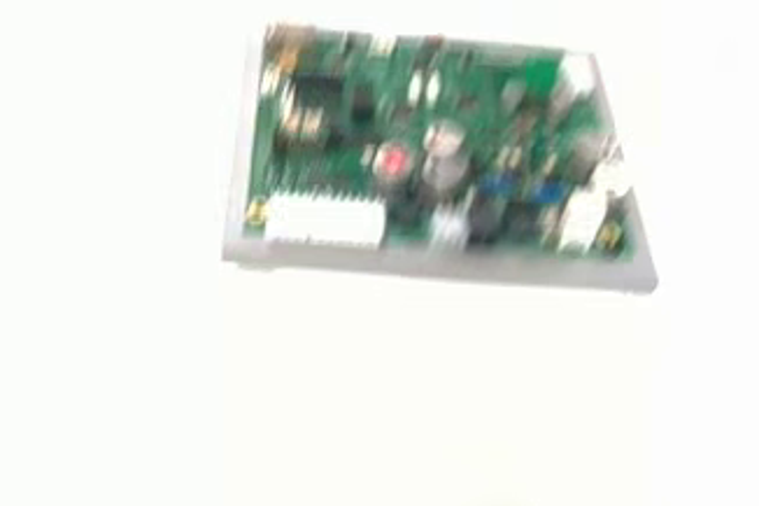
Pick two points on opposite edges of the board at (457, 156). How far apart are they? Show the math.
Real size ≈ 18.5 cm
Endpoints: (240, 141), (625, 169)
Size in the image = √((625 - 240)² + (169 - 141)²) = 386 px
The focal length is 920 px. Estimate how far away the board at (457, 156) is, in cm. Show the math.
Depth = focal length · real size / size in the image = 920 · 18.5 / 386 = 44.1 cm
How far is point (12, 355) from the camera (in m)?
0.523
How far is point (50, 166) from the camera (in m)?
0.623
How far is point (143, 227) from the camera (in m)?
0.595
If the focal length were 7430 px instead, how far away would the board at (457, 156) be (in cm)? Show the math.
Depth = focal length · real size / size in the image = 7430 · 18.5 / 386 = 356.1 cm
